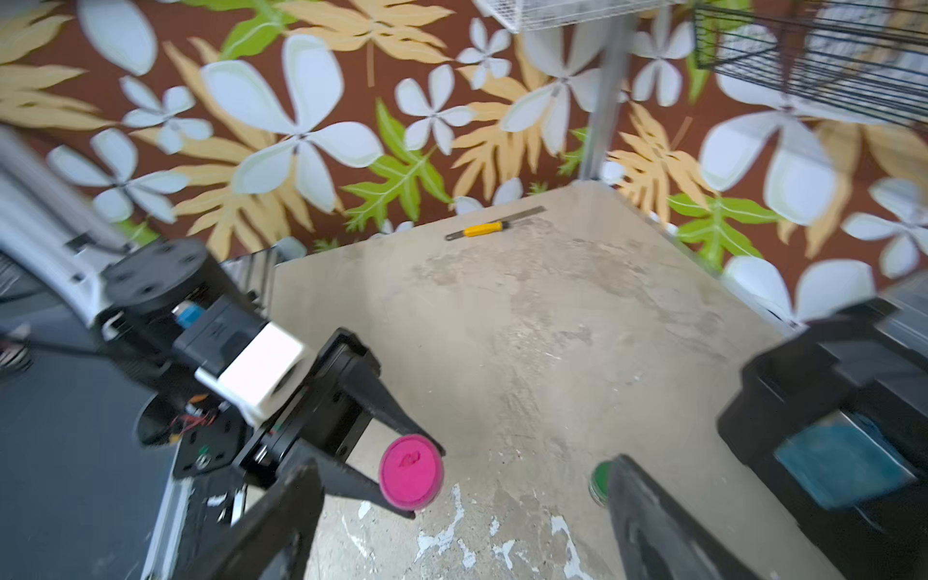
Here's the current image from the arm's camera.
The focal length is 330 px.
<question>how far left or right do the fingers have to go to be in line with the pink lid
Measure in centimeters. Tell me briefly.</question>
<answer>Estimate: 2.8 centimetres left.</answer>
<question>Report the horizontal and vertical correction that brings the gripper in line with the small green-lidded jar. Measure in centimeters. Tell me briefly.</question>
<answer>Approximately 13.1 centimetres right and 22.1 centimetres down.</answer>
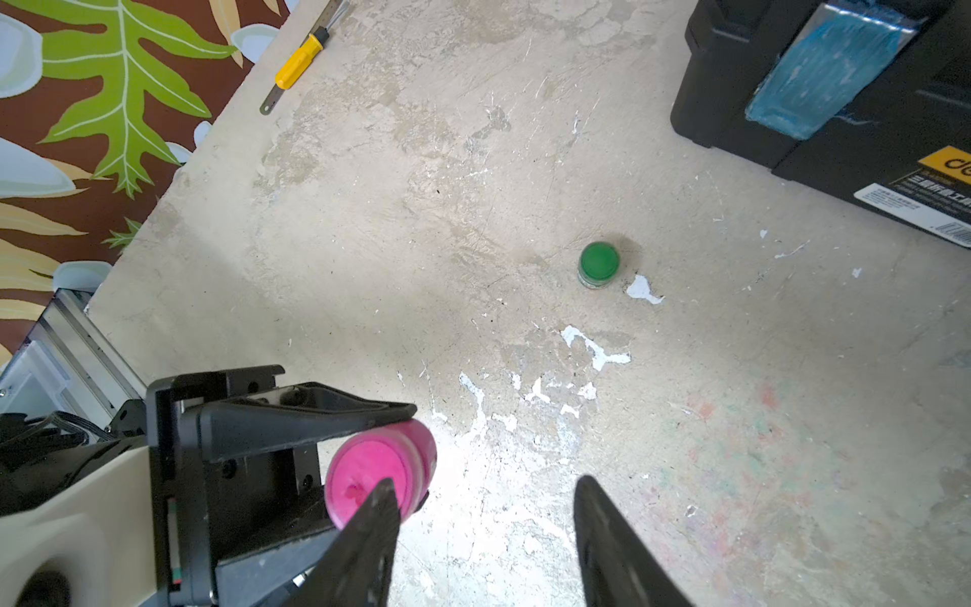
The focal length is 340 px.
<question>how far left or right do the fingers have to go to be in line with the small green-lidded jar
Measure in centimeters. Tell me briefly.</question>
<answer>Estimate: 9.4 centimetres right.</answer>
